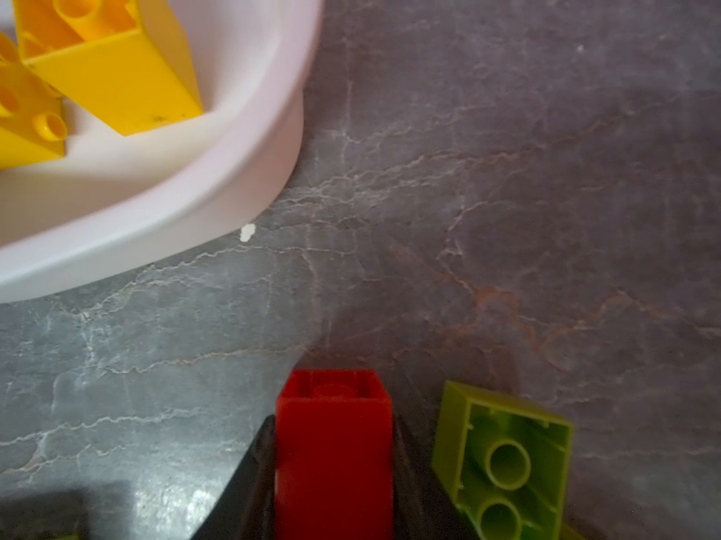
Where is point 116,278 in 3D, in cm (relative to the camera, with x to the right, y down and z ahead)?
(-9.4, 0.3, 10.8)

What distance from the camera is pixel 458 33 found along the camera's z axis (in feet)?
0.414

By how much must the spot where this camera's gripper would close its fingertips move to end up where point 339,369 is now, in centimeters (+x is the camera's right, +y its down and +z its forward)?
(0.3, -1.3, 2.0)

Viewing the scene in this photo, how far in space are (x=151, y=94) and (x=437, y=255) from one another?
112 millimetres

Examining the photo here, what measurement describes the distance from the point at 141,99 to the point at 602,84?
17.2 cm

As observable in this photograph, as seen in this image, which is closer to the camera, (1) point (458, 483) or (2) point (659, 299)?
(1) point (458, 483)

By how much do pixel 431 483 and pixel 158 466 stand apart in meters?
0.100

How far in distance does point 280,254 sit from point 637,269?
13.5 centimetres

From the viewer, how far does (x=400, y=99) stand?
12.3cm

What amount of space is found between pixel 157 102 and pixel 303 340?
0.093 m

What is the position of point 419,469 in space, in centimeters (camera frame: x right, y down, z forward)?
(1.3, 4.3, 7.3)

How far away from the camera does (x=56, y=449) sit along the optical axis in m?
0.103

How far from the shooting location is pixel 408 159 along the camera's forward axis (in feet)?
0.398

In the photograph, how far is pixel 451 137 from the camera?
0.123 metres

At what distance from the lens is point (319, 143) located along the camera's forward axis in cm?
11.9

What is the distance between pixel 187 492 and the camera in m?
0.107

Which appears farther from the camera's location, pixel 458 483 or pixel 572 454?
pixel 572 454

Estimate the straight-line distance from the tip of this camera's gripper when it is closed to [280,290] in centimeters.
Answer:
4.9

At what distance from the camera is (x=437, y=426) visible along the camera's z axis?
11.3cm

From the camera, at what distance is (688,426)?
0.125m

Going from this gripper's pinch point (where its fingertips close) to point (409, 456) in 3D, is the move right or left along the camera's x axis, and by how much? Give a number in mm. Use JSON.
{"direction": "right", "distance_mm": 23}

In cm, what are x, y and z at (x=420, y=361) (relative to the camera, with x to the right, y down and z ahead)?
(2.2, 3.2, 11.8)

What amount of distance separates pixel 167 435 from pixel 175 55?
4.92 inches

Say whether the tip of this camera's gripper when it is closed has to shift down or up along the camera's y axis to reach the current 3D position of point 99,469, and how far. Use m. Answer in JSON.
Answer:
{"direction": "down", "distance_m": 0.021}

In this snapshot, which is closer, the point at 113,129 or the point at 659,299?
the point at 113,129
